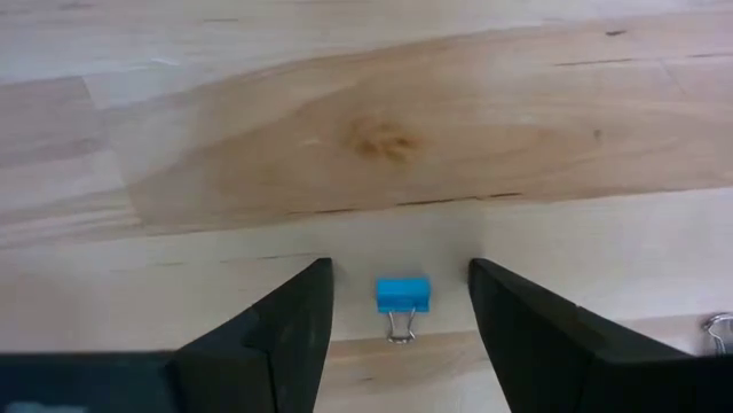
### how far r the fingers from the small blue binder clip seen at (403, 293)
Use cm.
0.5 centimeters.

